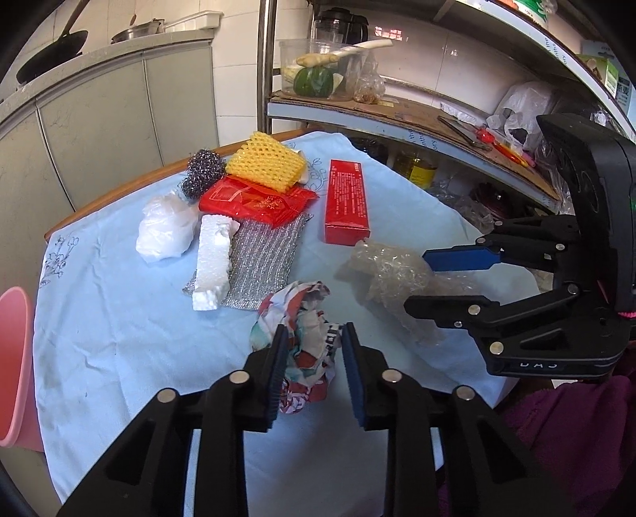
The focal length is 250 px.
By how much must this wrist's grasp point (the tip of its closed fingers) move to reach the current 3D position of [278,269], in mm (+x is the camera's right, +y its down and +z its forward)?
(-29, -36, 56)

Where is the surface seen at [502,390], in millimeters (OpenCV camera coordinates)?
(148, 96, 136)

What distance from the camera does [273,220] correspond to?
200mm

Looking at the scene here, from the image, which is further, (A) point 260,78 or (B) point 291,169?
(A) point 260,78

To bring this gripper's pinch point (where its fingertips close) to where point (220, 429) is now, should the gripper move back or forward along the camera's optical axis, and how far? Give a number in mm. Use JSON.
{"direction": "back", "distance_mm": 78}

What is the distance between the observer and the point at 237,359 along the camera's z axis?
15.4cm

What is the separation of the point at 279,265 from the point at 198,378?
104 millimetres

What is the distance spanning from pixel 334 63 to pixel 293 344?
1.918ft

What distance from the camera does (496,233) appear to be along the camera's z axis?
0.148 meters

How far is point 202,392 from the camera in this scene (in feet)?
0.245

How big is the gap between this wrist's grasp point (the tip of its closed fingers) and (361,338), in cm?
5.4

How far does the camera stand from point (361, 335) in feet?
0.563

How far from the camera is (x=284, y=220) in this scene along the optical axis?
0.693 feet

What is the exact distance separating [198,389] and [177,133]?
3.227ft

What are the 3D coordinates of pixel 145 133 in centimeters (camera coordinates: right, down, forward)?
(-58.5, -46.7, 59.1)

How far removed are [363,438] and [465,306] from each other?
0.100 meters

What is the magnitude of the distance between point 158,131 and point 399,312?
953 mm

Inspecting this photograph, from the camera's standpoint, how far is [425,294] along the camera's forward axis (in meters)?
0.158

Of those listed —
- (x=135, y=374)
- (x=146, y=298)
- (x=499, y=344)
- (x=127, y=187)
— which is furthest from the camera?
(x=127, y=187)

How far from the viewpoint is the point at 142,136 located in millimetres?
585

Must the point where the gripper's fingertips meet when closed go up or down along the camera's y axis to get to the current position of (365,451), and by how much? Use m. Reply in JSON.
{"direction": "down", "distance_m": 0.076}

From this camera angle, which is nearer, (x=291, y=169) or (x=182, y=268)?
(x=182, y=268)

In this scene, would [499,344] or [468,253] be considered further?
[468,253]

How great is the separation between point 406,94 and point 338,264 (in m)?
0.832

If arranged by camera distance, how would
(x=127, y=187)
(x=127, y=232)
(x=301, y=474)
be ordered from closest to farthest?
(x=301, y=474), (x=127, y=232), (x=127, y=187)

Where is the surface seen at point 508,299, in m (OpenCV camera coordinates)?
(0.199, 0.030, 0.196)

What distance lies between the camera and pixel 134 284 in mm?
180
